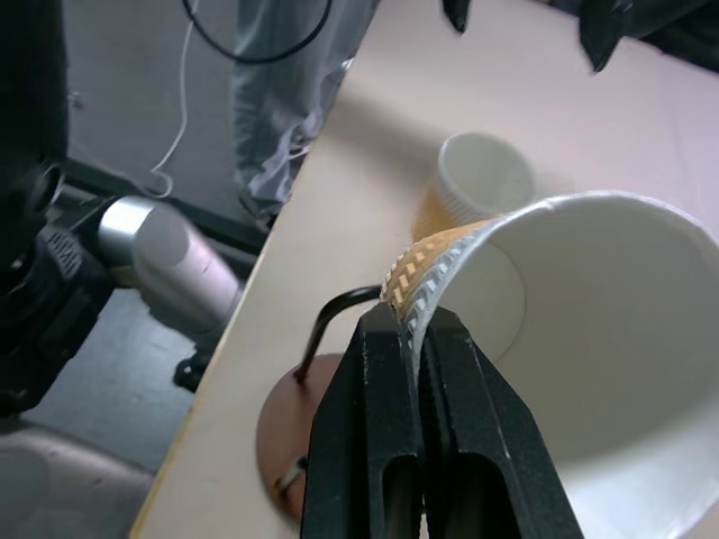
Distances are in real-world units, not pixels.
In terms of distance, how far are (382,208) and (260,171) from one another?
27.46 inches

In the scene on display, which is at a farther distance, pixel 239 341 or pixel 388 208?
pixel 388 208

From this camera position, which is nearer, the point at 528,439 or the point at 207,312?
the point at 528,439

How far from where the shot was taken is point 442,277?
0.251 feet

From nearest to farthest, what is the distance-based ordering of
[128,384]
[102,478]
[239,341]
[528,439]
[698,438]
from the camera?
1. [528,439]
2. [698,438]
3. [239,341]
4. [102,478]
5. [128,384]

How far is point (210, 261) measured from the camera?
1.561ft

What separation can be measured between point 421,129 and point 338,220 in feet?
0.475

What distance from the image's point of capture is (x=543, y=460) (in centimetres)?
5.8

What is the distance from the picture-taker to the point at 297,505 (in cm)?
24.7

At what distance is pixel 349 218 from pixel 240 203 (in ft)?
2.802

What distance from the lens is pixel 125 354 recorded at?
37.46 inches

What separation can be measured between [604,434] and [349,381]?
8.2cm

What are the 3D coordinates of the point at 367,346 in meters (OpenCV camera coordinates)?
(0.002, 0.012, 0.071)

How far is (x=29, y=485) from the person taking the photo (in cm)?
32.2

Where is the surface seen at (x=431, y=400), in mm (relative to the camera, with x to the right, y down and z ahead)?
(12, 20, 66)

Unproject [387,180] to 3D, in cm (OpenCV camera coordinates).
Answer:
(3.0, -7.8, 39.2)

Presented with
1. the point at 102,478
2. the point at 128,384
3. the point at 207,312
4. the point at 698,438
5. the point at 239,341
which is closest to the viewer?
the point at 698,438

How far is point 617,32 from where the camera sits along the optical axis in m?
0.210

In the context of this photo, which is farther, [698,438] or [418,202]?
[418,202]

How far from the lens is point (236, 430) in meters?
0.266

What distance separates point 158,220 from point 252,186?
618 mm

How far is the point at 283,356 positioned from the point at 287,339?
0.039 ft

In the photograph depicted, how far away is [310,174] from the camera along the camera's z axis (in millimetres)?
375
